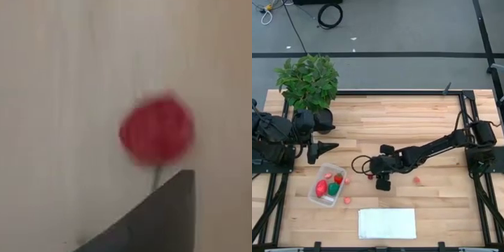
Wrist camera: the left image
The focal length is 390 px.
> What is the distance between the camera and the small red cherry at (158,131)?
Maybe 13.2 centimeters.
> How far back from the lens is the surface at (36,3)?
It's roughly 16.3 centimeters from the lens.
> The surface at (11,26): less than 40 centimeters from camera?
yes
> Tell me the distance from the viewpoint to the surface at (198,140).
Somewhere near 13.9 centimeters.
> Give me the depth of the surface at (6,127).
Looks like 15.5 centimeters.
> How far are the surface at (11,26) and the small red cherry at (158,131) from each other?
roughly 7.4 centimeters
